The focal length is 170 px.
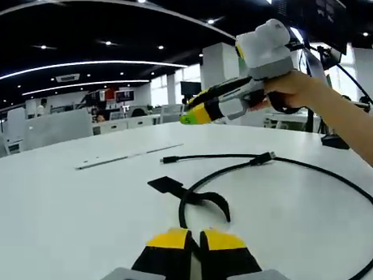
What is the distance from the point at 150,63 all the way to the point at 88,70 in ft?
7.606

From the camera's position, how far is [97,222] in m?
0.147

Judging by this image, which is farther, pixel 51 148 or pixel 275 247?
pixel 51 148

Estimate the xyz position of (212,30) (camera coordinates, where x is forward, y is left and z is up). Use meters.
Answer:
(3.610, -0.628, 2.742)

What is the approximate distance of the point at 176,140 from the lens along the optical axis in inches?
21.75

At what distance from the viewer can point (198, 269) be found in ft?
0.308

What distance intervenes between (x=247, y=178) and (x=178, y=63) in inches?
226.78

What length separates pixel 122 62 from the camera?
4779 mm

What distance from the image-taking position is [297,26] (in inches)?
20.71

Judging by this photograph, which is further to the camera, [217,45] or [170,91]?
[170,91]

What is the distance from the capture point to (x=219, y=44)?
3.957 metres

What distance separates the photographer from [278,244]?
103mm

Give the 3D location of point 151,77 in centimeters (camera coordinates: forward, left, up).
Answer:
(577.7, 124.3, 224.1)

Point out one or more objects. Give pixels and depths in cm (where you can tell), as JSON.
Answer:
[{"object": "black Velcro strap", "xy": [178, 188], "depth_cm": 22.2}, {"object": "big white desk", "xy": [34, 215]}, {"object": "small plug", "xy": [169, 160], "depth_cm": 33.1}]

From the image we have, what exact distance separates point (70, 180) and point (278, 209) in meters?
0.330

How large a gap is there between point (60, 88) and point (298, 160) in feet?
24.184

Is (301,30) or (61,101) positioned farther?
(61,101)

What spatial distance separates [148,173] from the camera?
11.14 inches
